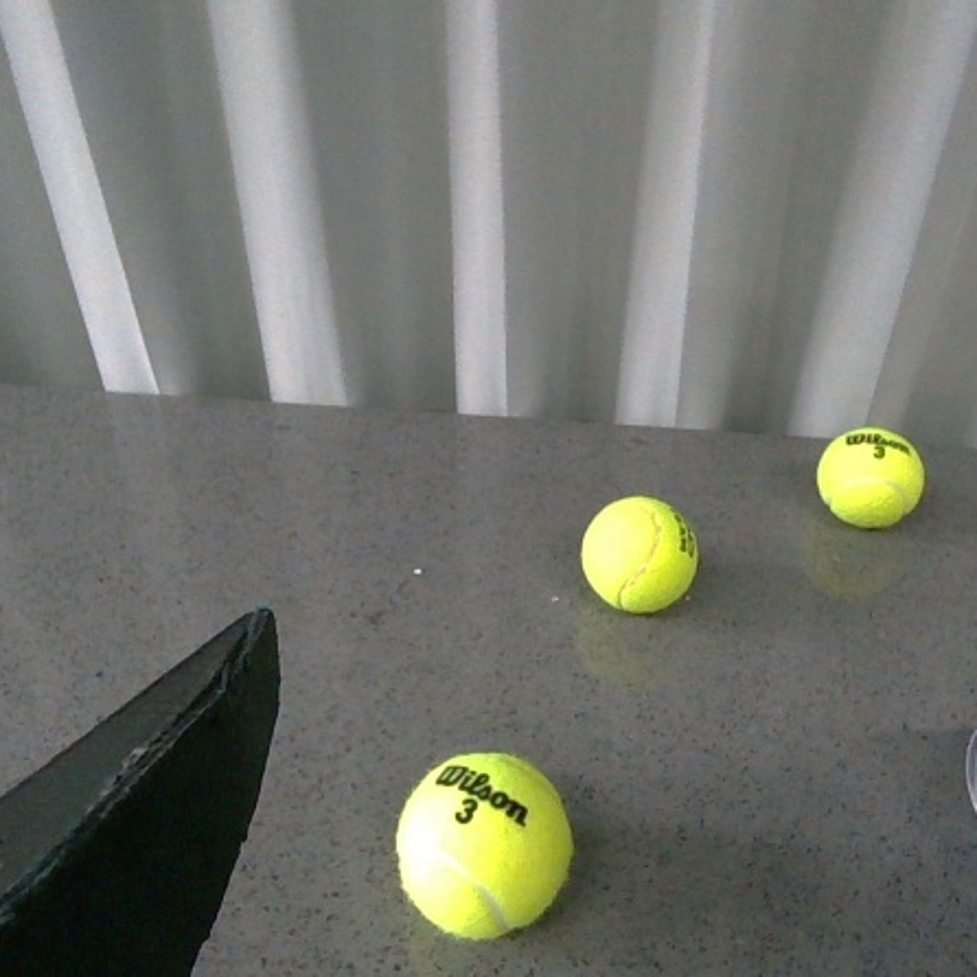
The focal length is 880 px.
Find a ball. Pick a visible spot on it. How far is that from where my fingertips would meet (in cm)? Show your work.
Where the fingertips would meet: at (625, 648), depth ≈ 10.2 cm
Ball: at (485, 840), depth ≈ 31.6 cm
Forward = object depth - fingertip depth = 31.6 - 10.2 = 21.4 cm
Right of the fingertips ≈ -3.2 cm
Down from the fingertips ≈ 11.5 cm
Straight-line distance = √(forward² + right² + down²) = √(21.4² + (-3.2)² + 11.5²) = 24.5 cm
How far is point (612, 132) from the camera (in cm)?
59.8
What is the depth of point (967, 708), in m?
0.46
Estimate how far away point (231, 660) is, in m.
0.09
